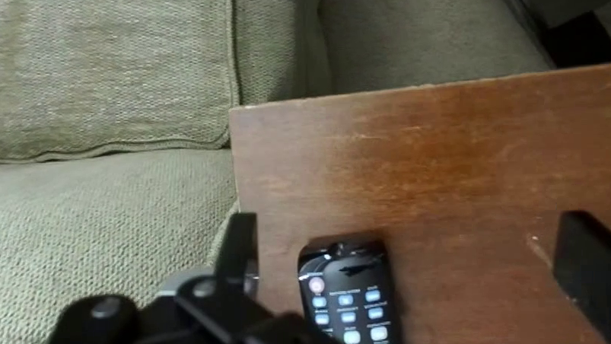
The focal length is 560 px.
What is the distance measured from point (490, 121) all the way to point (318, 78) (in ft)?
1.212

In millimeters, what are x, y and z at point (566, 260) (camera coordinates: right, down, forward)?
(72, 25, 155)

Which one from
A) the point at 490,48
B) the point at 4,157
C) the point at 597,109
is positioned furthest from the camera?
the point at 490,48

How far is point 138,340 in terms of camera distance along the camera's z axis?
0.110 meters

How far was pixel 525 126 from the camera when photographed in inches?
11.67

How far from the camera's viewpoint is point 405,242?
12.31 inches

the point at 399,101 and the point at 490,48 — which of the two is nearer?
the point at 399,101

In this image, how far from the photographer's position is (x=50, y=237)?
12.39 inches

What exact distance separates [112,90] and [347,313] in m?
0.293

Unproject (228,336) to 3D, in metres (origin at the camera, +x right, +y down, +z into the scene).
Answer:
(-0.013, 0.029, 0.098)

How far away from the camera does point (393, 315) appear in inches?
11.87

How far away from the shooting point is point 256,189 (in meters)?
0.325

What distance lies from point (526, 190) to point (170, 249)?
20.0 cm

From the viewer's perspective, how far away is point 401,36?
33.88 inches

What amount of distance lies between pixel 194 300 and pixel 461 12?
32.27 inches

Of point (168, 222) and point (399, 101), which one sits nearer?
point (399, 101)

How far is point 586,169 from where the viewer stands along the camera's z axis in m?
0.293

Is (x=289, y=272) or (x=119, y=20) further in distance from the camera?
(x=119, y=20)

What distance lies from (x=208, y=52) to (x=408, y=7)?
19.04 inches

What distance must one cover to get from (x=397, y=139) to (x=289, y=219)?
7.7 cm

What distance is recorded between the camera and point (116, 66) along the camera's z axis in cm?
47.0

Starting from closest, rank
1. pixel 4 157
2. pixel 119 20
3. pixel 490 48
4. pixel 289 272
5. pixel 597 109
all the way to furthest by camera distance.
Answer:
pixel 597 109 < pixel 289 272 < pixel 119 20 < pixel 4 157 < pixel 490 48

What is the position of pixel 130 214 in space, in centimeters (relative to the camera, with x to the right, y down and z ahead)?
(-10.7, 2.6, 34.1)
